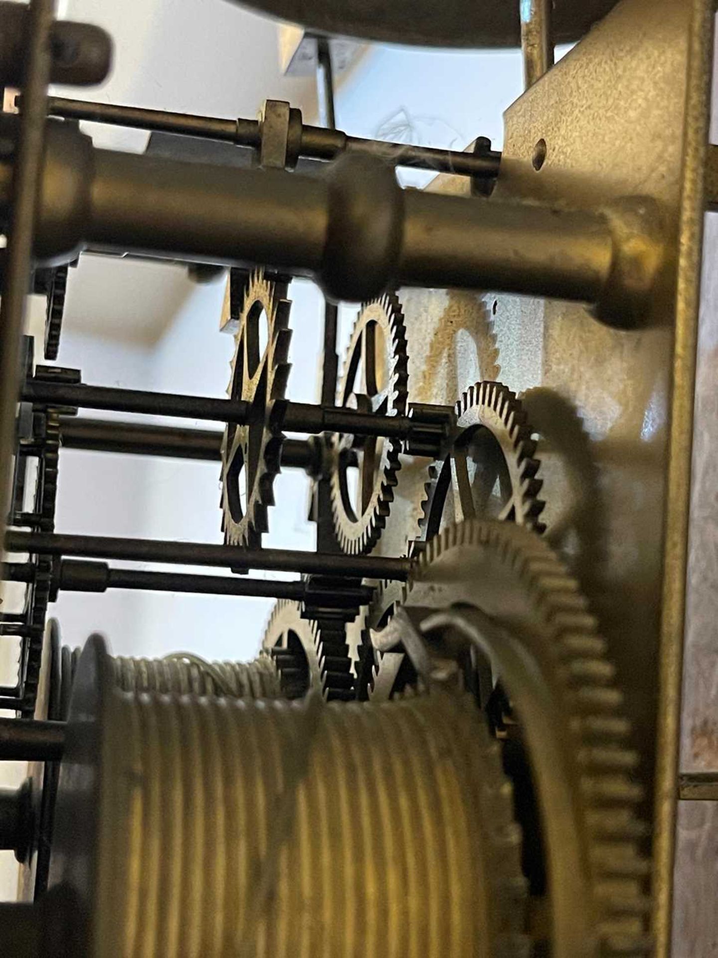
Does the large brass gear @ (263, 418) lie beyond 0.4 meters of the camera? No.
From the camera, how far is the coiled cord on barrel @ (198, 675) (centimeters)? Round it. It's about 25 centimeters away.
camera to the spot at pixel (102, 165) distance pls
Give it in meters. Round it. It's roughly 0.18 meters from the lens.
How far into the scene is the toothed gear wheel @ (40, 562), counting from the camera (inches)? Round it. The toothed gear wheel @ (40, 562) sits about 9 inches away.
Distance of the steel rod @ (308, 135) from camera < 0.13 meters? No.
